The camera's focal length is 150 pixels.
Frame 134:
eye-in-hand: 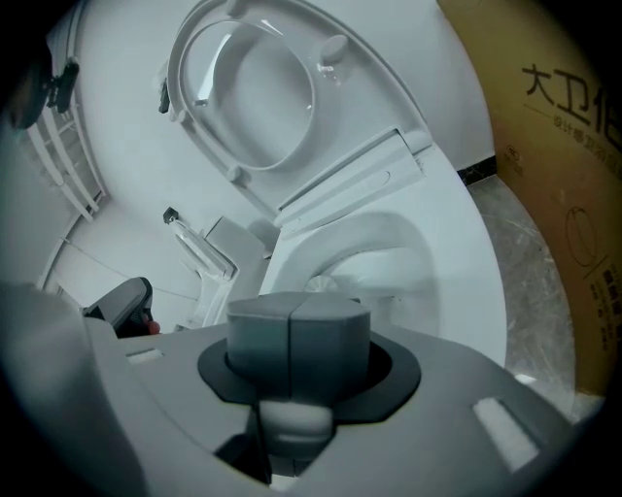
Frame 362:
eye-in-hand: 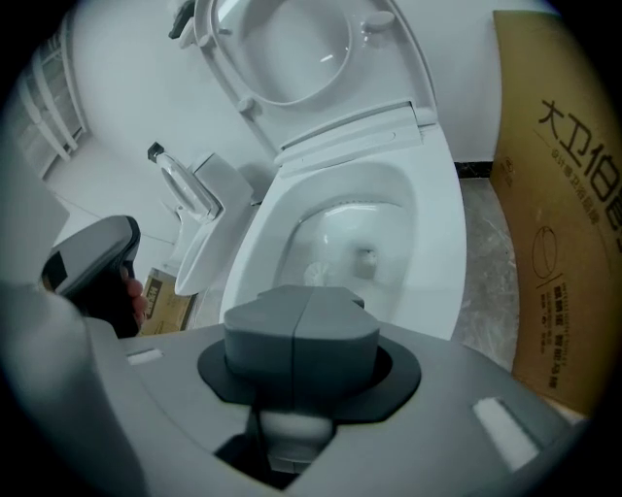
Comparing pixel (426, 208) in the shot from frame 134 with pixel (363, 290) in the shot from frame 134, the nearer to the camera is pixel (426, 208) in the shot from frame 134.
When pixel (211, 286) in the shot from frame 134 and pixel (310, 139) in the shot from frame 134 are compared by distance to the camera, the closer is pixel (310, 139) in the shot from frame 134.
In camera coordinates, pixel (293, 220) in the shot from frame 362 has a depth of 33.8 cm.
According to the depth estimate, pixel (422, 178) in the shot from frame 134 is 14.6 cm from the camera.
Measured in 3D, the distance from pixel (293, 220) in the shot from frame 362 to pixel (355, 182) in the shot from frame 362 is 16.0 cm.
